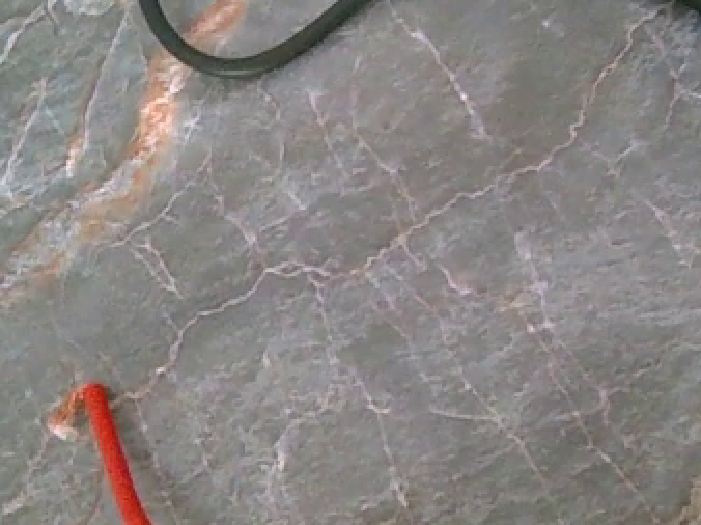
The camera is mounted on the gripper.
The surface at (639, 330) lies at a distance from the surface at (191, 59) of about 8.4cm.
Taking depth into account, the surface at (395, 364) and the surface at (594, 210) are 3.8cm apart.
The distance between the lens and the surface at (395, 364) is 12.4cm.
